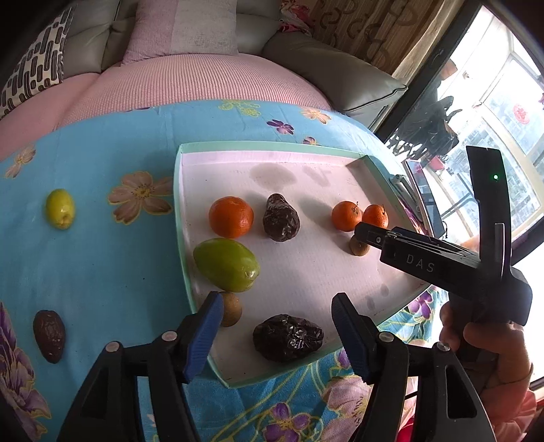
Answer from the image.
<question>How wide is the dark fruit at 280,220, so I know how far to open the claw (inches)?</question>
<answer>1.6</answer>
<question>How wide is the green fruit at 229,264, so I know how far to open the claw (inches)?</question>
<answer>1.4</answer>
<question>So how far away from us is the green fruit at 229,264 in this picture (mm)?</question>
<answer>141</answer>
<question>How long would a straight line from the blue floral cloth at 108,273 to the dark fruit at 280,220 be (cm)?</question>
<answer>16.1</answer>
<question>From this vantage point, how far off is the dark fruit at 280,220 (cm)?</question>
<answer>17.9</answer>
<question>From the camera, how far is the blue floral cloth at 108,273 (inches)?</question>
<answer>5.3</answer>
